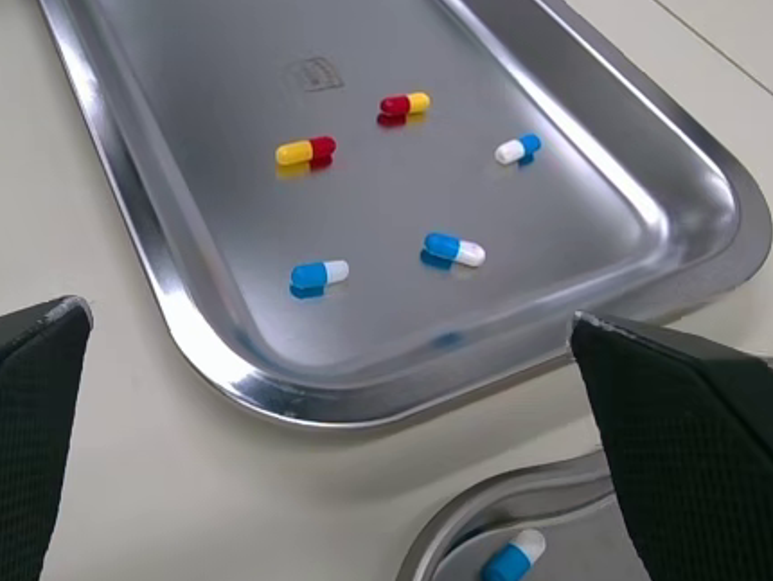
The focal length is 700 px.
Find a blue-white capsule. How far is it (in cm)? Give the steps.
Position in the image: (441, 245)
Edge pixels: (424, 241), (483, 257)
Size in pixels = sqrt((483 - 424)^2 + (257 - 241)^2) = 61 px
Actual size ≈ 2.0 cm
Depth = focal length * actual size / size in pixels = 700 * 2.0 / 61 = 23.0 cm
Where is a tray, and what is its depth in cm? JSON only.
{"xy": [236, 2], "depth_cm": 31.3}
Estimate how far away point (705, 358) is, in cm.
7.7
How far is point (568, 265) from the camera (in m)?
0.241
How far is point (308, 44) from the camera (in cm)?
30.1
